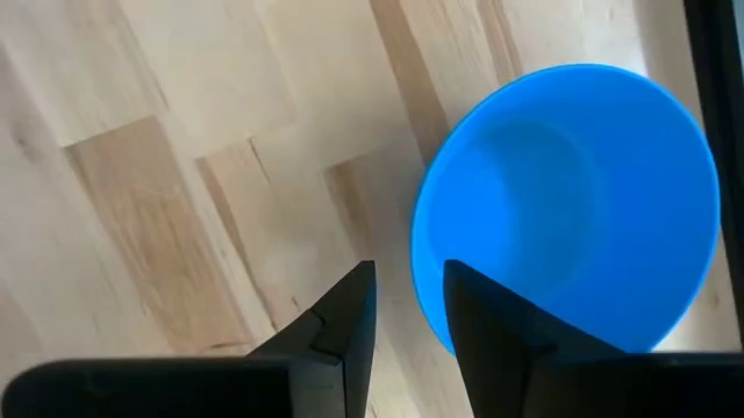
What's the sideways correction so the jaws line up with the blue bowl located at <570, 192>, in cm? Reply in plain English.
For the fingers to line up with the blue bowl located at <570, 192>, the hand should shift 8 cm right.
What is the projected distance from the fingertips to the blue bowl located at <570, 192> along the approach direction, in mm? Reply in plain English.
In the gripper's forward direction, the gap from the tips to the blue bowl located at <570, 192> measures 77 mm.
